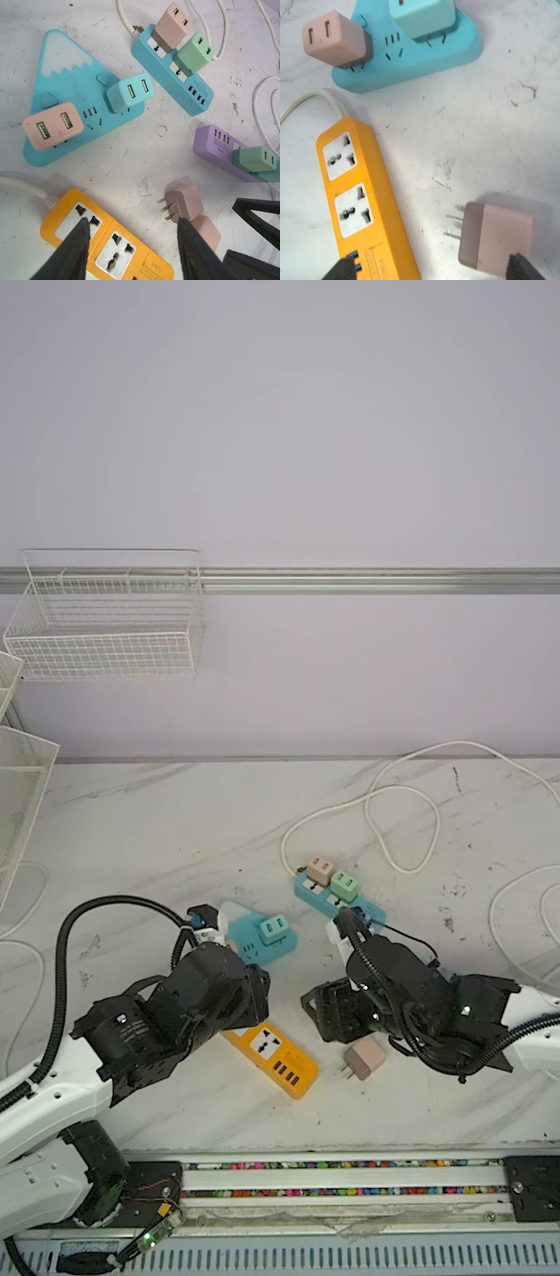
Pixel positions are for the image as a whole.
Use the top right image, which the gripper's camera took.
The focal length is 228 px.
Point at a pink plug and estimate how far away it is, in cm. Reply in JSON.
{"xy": [494, 237], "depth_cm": 15.2}
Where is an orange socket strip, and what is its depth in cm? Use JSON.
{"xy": [361, 209], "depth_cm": 19.1}
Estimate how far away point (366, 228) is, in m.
0.186
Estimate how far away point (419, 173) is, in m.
0.212
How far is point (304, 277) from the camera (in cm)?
23.7
